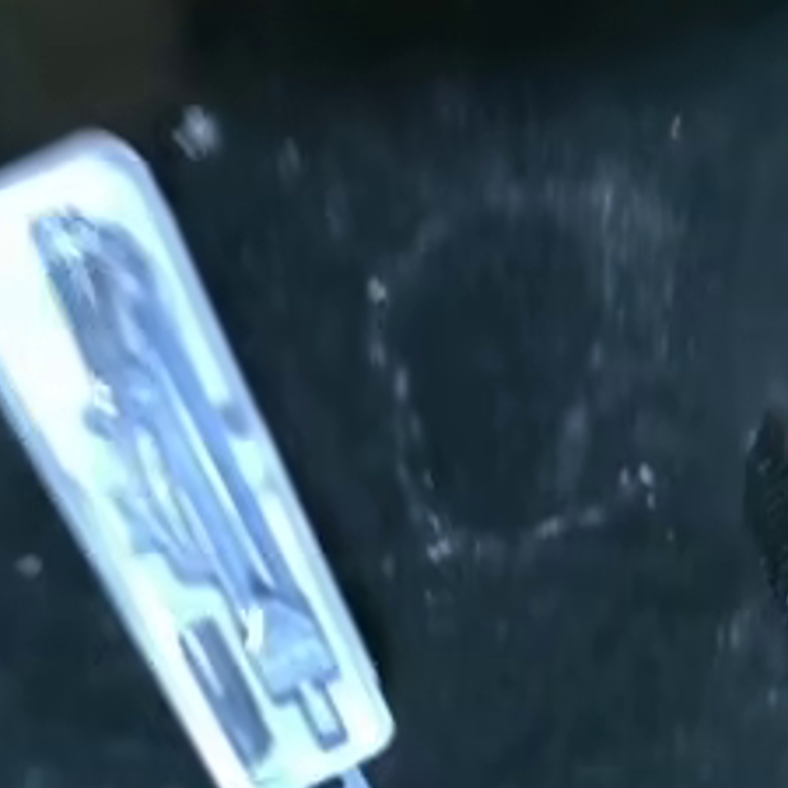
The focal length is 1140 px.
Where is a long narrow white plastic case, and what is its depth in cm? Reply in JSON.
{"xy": [57, 260], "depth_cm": 17.1}
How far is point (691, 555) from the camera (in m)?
0.234
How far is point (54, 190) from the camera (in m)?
0.166
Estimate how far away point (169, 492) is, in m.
0.191
